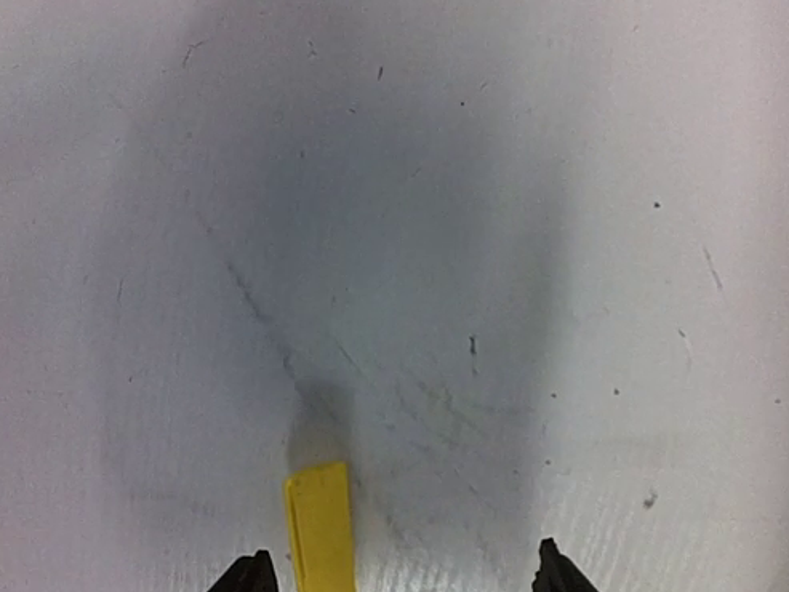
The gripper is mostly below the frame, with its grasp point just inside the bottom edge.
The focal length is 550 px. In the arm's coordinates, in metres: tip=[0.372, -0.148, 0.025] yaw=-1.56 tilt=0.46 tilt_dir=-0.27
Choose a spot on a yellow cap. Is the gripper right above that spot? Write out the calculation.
Yellow cap: pixel (317, 501)
Going straight down, the gripper lands at: (395, 526)
Error right in the image ≈ -0.018 m
Error up in the image ≈ 0.007 m
Image right, in the arm's axes = (cos(yaw), sin(yaw)) = (cos(-1.56), sin(-1.56)) = (0.011, -1.000)
Image up, in the arm's axes = (-sin(yaw), cos(yaw)) = (1.000, 0.011)
Move = error right × image right + error up × image up = -0.018 × (0.011, -1.000) + 0.007 × (1.000, 0.011) = (0.007, 0.018) m
New position = tip + move = (0.372, -0.148) + (0.007, 0.018) = (0.379, -0.130) m
Length of the move = √(0.007² + 0.018²) = 0.019 m
Lined up (within 0.02 m)? 0.019 < 0.02, so yes
